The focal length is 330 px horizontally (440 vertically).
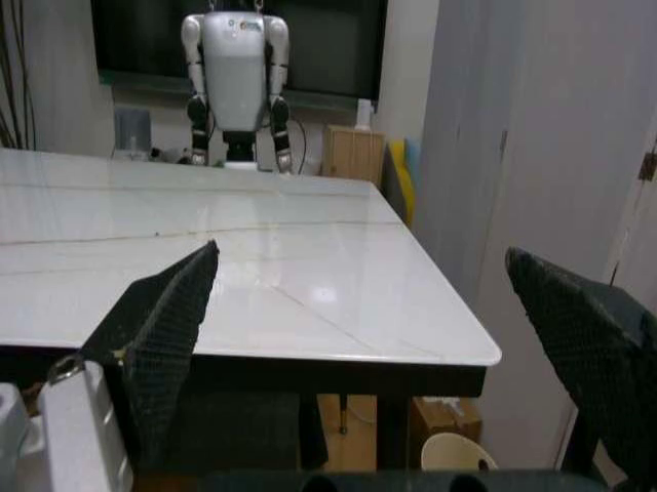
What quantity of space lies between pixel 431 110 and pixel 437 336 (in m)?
1.52

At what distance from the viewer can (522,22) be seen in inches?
40.07

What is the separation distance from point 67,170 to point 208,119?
1.501ft

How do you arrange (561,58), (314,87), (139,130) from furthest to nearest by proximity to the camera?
(314,87)
(139,130)
(561,58)

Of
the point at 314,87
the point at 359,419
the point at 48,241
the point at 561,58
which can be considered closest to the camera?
the point at 48,241

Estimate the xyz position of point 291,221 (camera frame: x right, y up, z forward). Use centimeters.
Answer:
(-6.9, 4.3, 68.7)

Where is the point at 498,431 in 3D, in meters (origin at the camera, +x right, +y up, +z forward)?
(0.574, -0.448, 1.087)

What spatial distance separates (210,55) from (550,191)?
3.493 ft

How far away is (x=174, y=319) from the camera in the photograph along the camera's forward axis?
0.289 feet

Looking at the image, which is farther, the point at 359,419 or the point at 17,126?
the point at 17,126

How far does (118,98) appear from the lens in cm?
242.0

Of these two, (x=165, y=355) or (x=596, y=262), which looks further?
(x=596, y=262)

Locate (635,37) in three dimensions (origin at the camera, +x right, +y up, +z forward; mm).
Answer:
(664, 341, 701)

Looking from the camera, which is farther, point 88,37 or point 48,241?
point 88,37

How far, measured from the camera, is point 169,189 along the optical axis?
80.7 centimetres

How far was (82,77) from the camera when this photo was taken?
237.3cm

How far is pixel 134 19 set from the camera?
2.20 metres

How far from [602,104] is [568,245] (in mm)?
264

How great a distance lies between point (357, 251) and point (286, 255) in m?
0.13

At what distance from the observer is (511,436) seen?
1033 mm

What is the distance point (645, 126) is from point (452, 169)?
2.622 feet

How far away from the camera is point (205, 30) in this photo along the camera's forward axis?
1064mm

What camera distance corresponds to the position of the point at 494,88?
115.1cm
